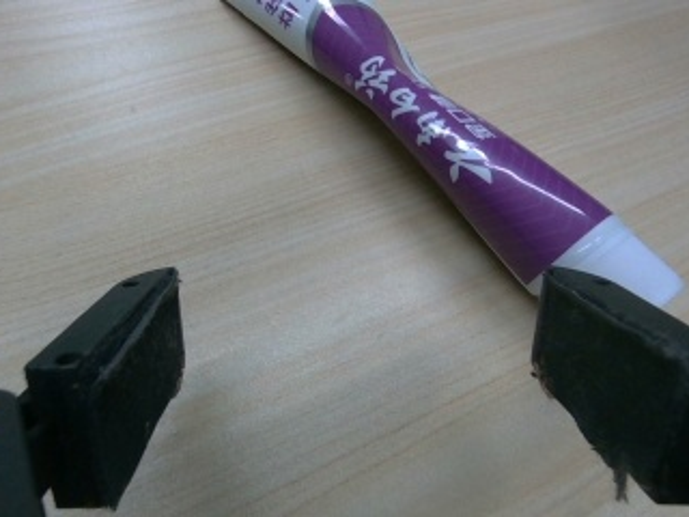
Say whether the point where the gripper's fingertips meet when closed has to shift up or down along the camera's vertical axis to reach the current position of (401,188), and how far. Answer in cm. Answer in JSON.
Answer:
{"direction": "up", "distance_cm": 3.1}

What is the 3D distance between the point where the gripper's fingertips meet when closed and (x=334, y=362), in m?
0.025

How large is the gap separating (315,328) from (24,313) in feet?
0.256

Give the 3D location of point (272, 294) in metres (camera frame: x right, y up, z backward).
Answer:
(-0.021, -0.010, -0.133)

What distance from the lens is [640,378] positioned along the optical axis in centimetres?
6.8

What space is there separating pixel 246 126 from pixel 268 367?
86mm

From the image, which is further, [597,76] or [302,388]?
[597,76]

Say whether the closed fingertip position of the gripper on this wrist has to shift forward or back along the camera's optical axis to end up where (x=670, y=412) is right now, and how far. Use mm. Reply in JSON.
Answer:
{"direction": "back", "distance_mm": 50}

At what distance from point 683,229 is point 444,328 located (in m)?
0.094

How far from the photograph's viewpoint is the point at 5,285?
12.3 centimetres

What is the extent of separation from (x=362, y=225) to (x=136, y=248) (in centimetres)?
6.8

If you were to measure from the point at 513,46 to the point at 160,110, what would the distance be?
14.7 cm

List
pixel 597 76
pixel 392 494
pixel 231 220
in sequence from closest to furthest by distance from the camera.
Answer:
pixel 392 494, pixel 231 220, pixel 597 76

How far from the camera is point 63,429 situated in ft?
0.193

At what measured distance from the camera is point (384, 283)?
0.139m

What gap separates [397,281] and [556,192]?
0.049 metres

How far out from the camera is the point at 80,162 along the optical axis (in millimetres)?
145

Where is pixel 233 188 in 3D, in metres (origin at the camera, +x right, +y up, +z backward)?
(-0.036, 0.022, -0.148)

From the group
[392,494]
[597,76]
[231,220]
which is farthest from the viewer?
[597,76]

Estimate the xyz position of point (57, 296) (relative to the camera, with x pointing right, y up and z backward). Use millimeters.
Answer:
(-79, -10, -124)

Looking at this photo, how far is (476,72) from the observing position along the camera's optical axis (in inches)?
7.45

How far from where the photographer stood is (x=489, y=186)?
5.08 inches

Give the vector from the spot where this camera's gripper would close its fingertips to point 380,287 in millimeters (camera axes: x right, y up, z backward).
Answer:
(6, -1, -24)

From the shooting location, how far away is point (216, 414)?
0.378 ft

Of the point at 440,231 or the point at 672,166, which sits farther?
the point at 672,166

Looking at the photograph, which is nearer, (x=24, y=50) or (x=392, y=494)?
(x=392, y=494)

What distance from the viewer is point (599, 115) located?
7.28 inches
